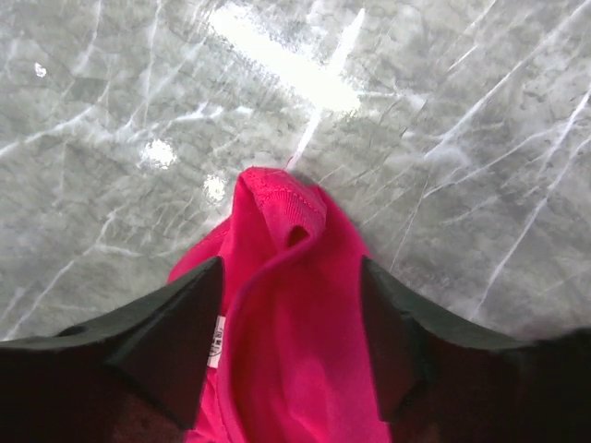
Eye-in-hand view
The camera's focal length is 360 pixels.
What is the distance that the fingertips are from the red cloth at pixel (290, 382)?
about 5.6 cm
